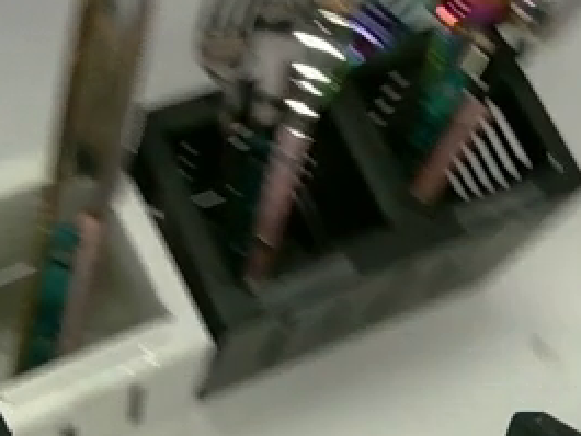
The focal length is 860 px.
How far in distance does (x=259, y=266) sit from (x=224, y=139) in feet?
0.224

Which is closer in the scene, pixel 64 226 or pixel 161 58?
pixel 64 226

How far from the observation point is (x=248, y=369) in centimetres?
42.2

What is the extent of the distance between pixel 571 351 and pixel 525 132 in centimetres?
16.0

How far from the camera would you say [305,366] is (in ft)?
1.548

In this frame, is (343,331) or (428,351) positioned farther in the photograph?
(428,351)

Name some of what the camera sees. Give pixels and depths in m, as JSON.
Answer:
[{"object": "black perforated caddy", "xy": [319, 283], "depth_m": 0.354}]

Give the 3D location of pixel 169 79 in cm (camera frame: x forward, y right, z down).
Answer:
(53.8, -7.4, -8.3)

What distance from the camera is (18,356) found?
0.381 meters

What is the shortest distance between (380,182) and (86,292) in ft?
0.447

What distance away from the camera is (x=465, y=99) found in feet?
1.392

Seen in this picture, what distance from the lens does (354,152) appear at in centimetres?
38.5

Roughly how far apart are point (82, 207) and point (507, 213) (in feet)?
0.608

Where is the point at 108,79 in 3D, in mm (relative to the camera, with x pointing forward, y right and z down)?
(331, -68, -51)

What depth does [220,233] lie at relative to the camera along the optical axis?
1.342ft

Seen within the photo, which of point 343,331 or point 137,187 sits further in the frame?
point 343,331

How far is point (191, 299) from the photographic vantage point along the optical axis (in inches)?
14.04

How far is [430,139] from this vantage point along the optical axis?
1.423ft
